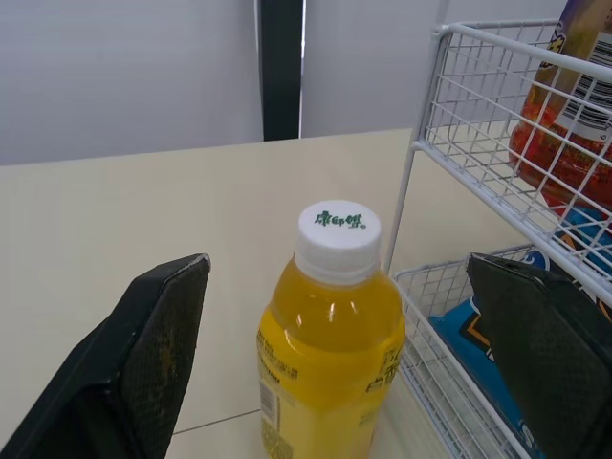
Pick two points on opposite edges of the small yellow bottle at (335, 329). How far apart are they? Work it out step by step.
Real size ≈ 5.6 cm
Endpoints: (259, 329), (404, 329)
Apparent size = 404 − 259 = 145 px
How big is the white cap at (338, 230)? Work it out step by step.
Real size ≈ 3.0 cm
Endpoints: (335, 284), (341, 201)
Apparent size = √((341 − 335)² + (284 − 201)²) = 83 px
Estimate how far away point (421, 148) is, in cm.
19.2
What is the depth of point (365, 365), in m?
0.134
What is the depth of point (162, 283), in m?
0.074
